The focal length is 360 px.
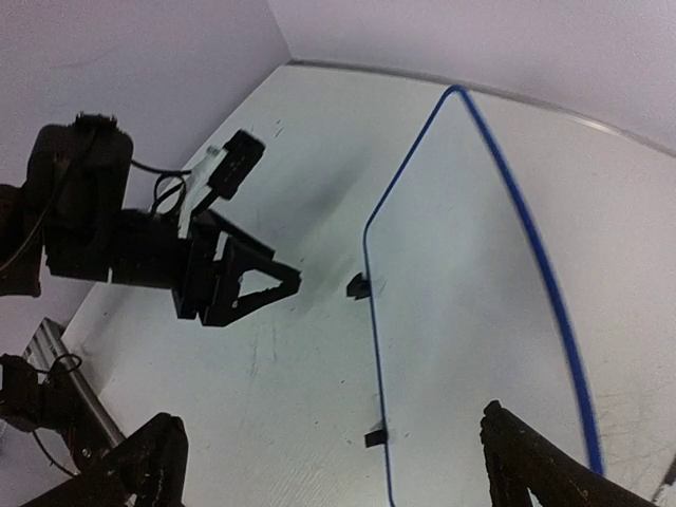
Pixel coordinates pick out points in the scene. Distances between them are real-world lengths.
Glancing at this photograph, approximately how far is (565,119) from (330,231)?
38.6cm

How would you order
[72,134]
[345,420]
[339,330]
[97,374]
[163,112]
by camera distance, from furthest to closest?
[163,112]
[97,374]
[339,330]
[345,420]
[72,134]

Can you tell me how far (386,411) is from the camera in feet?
1.07

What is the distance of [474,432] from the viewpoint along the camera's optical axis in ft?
0.86

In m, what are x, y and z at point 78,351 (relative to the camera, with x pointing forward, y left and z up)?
(0.484, 0.413, -0.160)

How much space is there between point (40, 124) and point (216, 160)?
39.5 centimetres

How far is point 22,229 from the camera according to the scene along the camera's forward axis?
0.19 metres

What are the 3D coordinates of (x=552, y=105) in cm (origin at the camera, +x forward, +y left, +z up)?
(47.0, -35.1, 23.5)

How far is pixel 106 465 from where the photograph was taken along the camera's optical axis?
61 mm

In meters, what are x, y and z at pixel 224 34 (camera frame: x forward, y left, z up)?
(0.592, 0.205, 0.421)

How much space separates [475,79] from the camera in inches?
21.01

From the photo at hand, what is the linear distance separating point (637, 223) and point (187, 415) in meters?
0.59

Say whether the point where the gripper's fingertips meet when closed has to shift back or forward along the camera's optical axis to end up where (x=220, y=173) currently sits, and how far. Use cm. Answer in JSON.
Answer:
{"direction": "forward", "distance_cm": 16.7}

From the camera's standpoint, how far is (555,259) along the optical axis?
34.9 cm

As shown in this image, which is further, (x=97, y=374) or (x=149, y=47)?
(x=149, y=47)

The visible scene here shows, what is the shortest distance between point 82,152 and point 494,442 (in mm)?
248

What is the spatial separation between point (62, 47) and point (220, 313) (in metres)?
0.48

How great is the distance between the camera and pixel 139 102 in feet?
1.72

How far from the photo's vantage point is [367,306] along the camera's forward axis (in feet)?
1.28

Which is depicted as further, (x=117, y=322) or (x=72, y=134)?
(x=117, y=322)

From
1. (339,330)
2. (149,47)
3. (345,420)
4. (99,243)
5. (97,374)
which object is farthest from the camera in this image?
(149,47)

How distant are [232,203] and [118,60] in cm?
31.1

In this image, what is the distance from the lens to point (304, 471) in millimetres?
318

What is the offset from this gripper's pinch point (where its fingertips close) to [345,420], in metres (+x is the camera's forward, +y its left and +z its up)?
(0.241, -0.012, -0.114)

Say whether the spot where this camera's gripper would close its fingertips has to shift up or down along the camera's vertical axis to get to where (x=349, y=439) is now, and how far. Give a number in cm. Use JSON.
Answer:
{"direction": "down", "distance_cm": 13.1}

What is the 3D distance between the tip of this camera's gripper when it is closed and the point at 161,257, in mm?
216

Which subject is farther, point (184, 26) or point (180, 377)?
point (184, 26)
